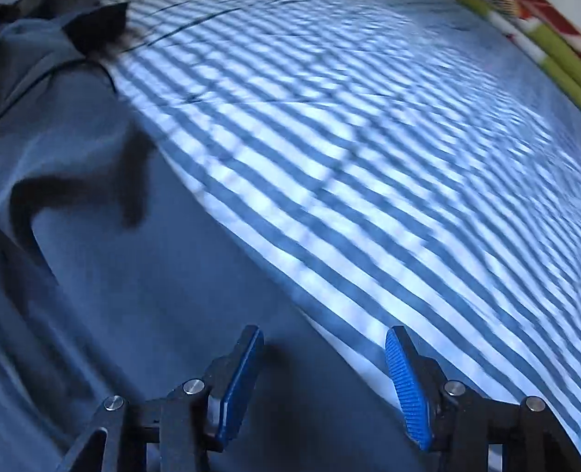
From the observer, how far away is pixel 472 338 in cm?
15.4

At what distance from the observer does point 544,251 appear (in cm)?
20.0

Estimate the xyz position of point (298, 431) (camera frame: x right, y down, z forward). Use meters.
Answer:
(0.002, 0.091, 0.111)

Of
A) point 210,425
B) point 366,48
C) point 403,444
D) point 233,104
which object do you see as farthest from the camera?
point 366,48

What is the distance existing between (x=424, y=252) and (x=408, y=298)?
0.036 m

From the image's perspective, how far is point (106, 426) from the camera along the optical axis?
0.165ft

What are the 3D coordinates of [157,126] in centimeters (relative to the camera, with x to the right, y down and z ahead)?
(-9.9, -8.0, 18.3)

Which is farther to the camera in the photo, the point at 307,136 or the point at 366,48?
the point at 366,48

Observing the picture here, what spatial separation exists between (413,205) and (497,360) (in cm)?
13.0

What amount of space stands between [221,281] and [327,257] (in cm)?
6.1

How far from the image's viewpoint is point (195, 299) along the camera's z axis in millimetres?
134

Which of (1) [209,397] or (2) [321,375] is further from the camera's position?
(2) [321,375]

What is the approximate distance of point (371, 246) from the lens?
0.169m

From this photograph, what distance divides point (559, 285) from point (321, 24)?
1.300 ft

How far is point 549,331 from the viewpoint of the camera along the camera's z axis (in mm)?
166

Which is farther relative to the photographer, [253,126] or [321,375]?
[253,126]

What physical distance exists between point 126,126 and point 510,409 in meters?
0.248

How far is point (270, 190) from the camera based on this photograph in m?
0.175

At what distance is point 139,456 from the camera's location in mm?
51

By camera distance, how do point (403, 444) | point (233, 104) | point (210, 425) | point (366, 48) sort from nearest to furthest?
1. point (210, 425)
2. point (403, 444)
3. point (233, 104)
4. point (366, 48)

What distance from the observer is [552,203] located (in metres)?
0.232

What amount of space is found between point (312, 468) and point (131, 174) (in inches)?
7.49

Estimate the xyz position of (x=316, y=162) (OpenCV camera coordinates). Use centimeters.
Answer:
(1.7, -5.0, 18.8)
